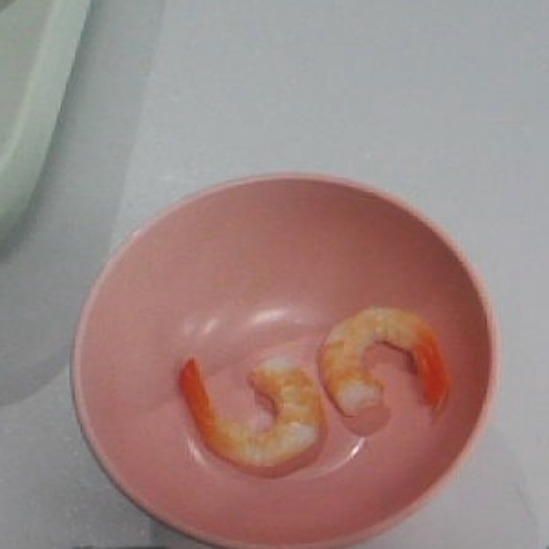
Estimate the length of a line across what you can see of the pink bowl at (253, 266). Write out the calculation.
Physical size ≈ 13.1 cm
Edge pixels: (74, 365), (496, 365)
Size in the image = 496 − 74 = 422 px
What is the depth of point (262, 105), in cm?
40.1
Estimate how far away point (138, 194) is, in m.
0.380
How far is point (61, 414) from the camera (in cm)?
33.8
